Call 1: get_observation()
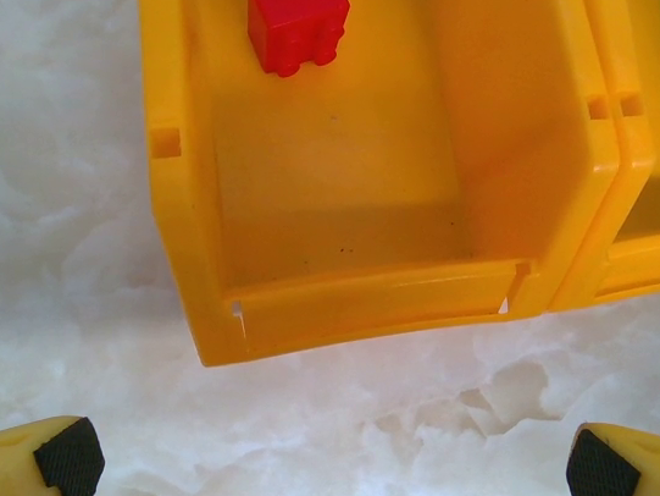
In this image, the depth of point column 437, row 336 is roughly 0.196 m.
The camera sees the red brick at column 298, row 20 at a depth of 0.170 m.
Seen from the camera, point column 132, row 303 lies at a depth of 0.179 m.
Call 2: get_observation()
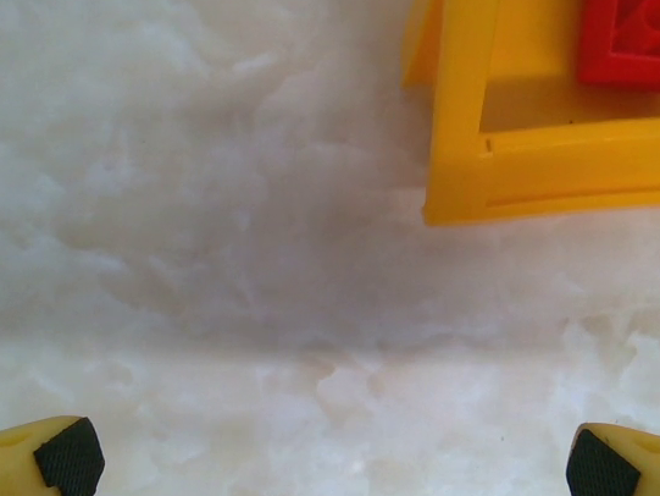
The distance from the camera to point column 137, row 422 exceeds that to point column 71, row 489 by 0.076 m.
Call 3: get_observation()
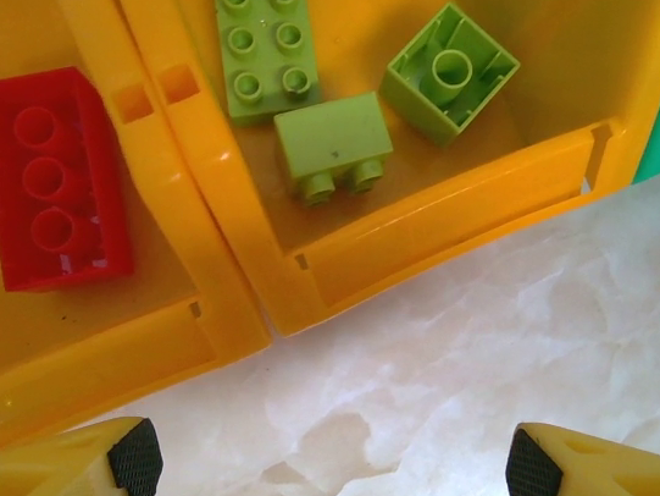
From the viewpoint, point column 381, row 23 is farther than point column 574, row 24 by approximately 0.047 m.
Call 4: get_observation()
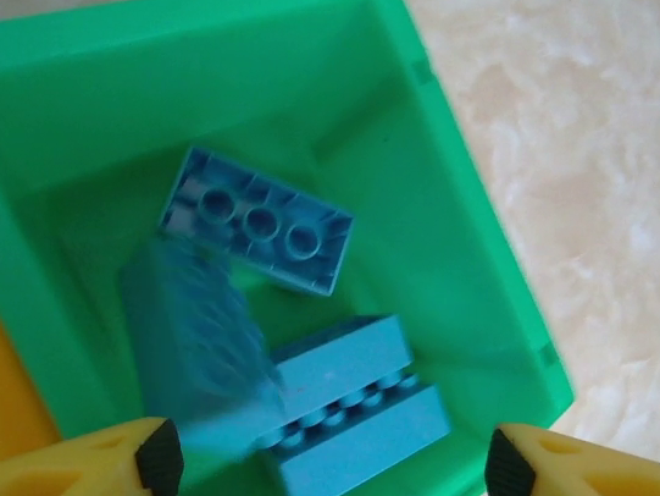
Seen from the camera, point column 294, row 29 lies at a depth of 0.132 m.
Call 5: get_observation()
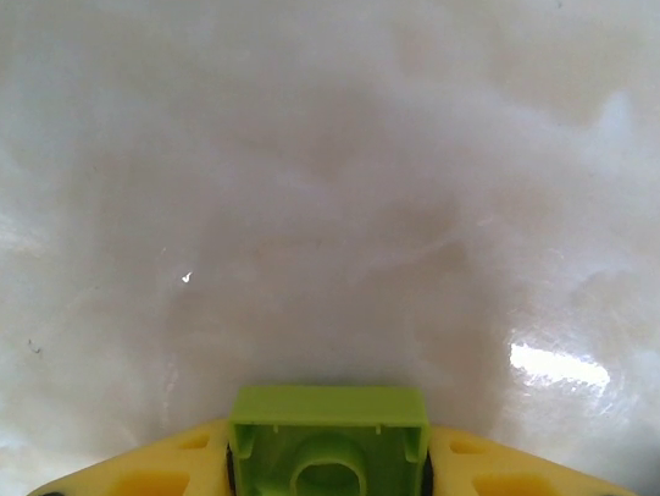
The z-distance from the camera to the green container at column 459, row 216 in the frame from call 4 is 0.137 m.
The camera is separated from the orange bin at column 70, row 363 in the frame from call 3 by 0.118 m.
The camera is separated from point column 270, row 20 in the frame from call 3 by 0.168 m.
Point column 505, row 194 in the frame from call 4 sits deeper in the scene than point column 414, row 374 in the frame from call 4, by 0.063 m.
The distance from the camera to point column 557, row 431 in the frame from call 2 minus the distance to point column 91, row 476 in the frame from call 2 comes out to 0.068 m.
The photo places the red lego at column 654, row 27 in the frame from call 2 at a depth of 0.145 m.
